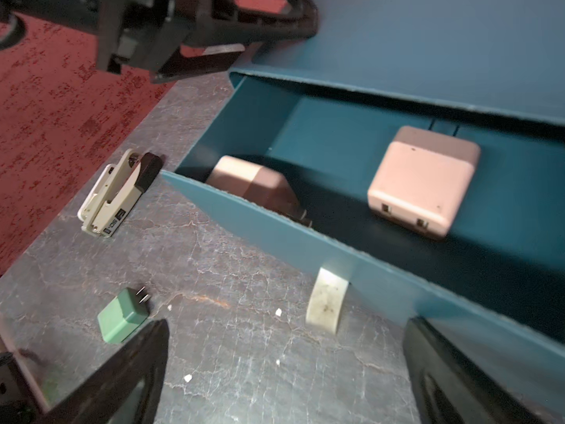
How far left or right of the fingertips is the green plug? 7.5 inches left
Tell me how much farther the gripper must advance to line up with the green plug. 6.0 inches
